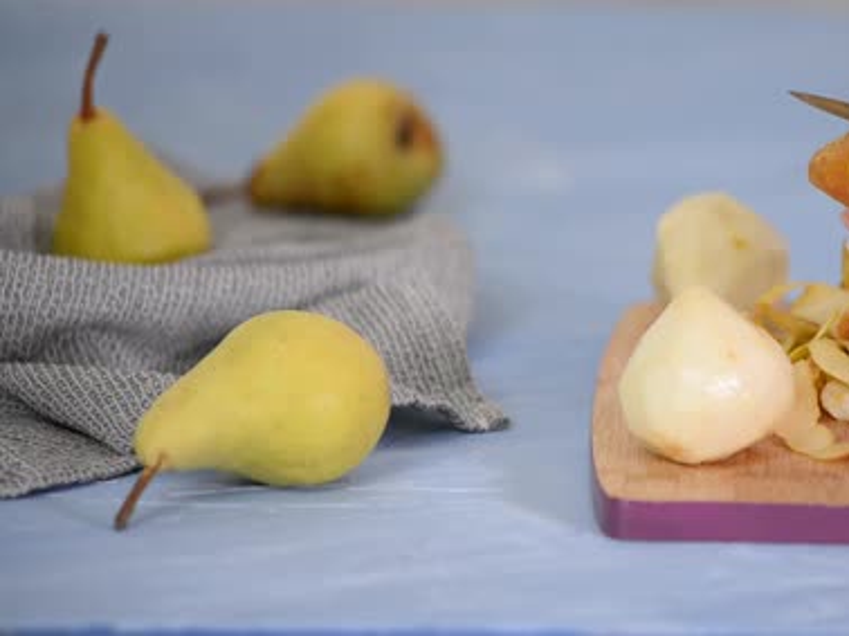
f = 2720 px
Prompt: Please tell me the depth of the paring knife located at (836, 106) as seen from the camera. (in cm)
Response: 109.0

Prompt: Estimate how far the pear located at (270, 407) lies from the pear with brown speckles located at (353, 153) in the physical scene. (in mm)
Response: 418

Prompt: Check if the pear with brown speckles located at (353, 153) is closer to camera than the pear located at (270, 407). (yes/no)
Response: No

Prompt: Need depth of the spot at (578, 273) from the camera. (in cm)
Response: 135.4

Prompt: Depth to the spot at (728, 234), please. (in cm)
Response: 119.9

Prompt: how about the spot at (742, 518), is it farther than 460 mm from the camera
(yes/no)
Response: Yes

